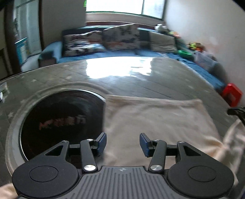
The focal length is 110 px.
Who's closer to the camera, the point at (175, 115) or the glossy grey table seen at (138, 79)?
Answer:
The point at (175, 115) is nearer the lens.
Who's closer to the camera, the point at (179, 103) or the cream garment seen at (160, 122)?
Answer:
The cream garment seen at (160, 122) is nearer the lens.
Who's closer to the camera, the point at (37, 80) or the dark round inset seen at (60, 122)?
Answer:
The dark round inset seen at (60, 122) is nearer the lens.
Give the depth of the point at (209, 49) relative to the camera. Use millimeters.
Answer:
About 1469 mm from the camera.
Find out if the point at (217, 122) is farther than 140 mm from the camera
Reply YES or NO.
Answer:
YES
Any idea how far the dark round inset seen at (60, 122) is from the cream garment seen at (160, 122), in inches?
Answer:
approx 8.5 in
